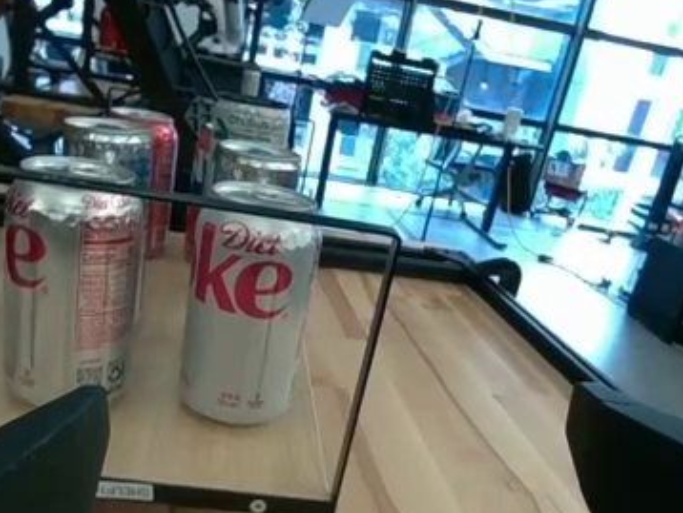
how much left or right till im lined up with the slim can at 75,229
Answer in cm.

left by 10.9

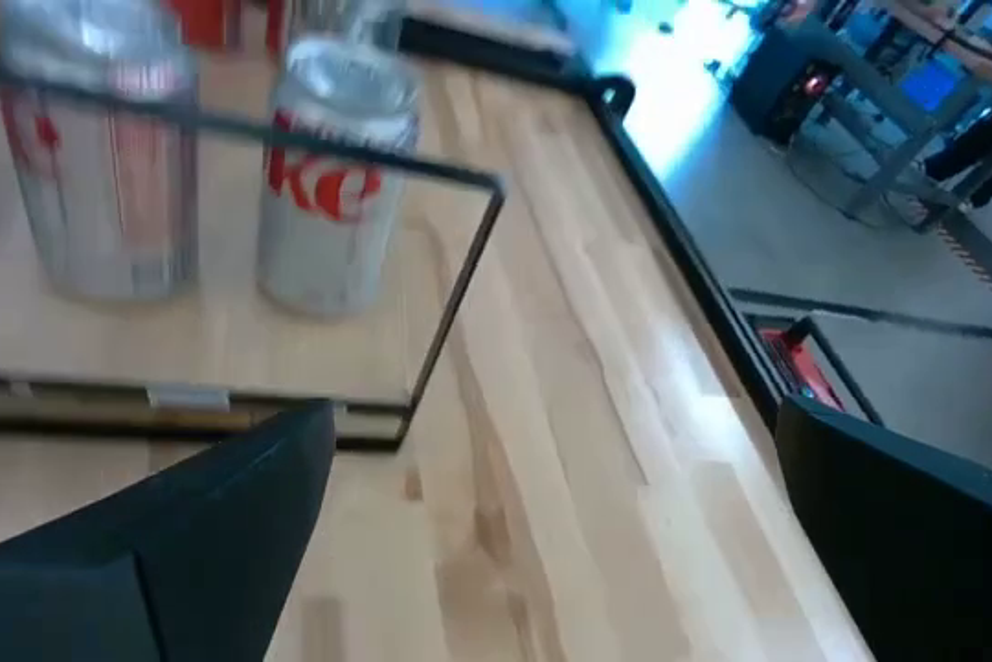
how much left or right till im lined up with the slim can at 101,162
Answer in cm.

left by 16.4

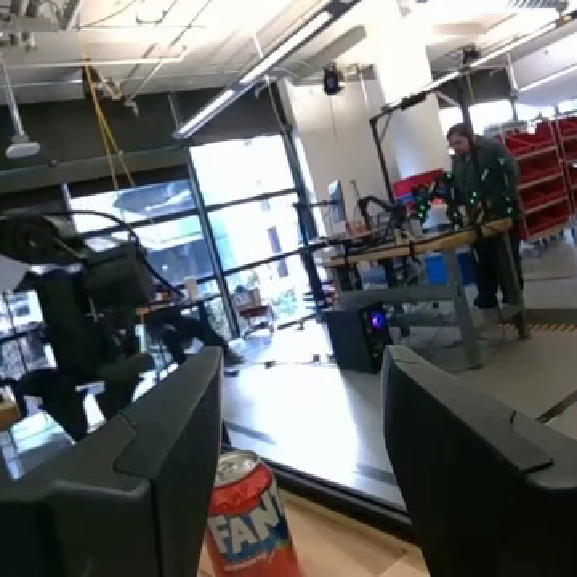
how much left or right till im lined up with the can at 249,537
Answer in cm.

left by 2.0

